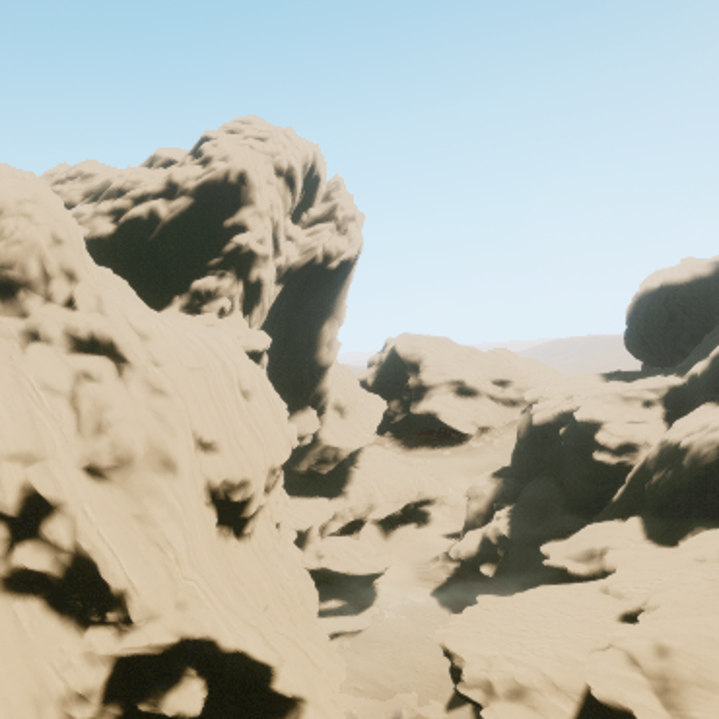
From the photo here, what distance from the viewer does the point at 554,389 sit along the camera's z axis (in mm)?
75451

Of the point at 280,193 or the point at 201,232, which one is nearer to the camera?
the point at 201,232

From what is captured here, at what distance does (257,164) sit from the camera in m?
55.3

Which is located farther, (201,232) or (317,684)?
(201,232)

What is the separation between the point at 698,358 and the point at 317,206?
41274 mm

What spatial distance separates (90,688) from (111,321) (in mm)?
19930

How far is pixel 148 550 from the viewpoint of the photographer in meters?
26.9

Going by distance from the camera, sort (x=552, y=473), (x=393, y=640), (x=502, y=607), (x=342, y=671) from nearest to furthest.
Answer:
(x=342, y=671) < (x=502, y=607) < (x=393, y=640) < (x=552, y=473)

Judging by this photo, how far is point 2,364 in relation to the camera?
32509 millimetres

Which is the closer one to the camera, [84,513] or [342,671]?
[84,513]

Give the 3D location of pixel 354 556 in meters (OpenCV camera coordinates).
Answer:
(-0.59, 21.33, 64.18)

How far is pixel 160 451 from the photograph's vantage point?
100.0 ft

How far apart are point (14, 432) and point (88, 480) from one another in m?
4.15

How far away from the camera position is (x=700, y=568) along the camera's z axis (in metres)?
37.3

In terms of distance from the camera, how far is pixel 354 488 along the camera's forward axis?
256ft

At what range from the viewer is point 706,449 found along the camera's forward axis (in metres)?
47.8

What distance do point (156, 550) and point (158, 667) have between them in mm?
5208

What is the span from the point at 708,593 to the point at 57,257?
137ft

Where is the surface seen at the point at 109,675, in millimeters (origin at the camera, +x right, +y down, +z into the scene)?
(-10308, 13010, 23249)

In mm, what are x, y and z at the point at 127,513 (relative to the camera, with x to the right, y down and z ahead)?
(-11116, 7425, 28169)

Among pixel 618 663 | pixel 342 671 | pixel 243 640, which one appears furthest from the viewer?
pixel 342 671

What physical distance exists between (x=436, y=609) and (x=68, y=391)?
4339 cm

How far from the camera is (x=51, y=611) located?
2500cm
